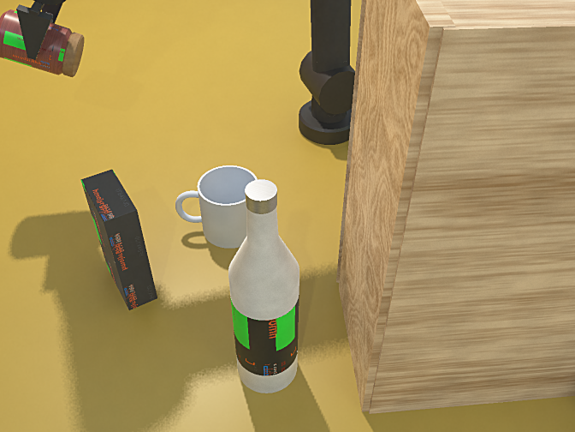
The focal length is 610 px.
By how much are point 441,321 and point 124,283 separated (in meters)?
0.417

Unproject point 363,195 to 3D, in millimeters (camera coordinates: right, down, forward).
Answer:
(81, -22, 644)

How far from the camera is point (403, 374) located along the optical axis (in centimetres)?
67.3

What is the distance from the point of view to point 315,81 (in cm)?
104.2

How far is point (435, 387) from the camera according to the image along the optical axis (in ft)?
2.299

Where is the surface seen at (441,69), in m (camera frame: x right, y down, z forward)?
(0.103, -0.098, 0.405)

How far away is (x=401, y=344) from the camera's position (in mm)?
631

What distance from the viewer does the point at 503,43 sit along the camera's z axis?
395 millimetres

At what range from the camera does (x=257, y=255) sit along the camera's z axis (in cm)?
60.4

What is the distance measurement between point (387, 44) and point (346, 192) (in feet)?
0.901

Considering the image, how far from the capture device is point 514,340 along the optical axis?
0.646 metres

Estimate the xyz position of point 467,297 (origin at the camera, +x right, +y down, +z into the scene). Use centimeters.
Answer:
(17.5, 8.0, 58.5)

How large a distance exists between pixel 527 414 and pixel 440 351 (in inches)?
7.00

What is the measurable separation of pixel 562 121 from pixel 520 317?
248 mm

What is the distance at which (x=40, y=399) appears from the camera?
0.746 meters

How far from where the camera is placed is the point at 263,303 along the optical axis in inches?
24.66

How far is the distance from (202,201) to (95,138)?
1.158ft
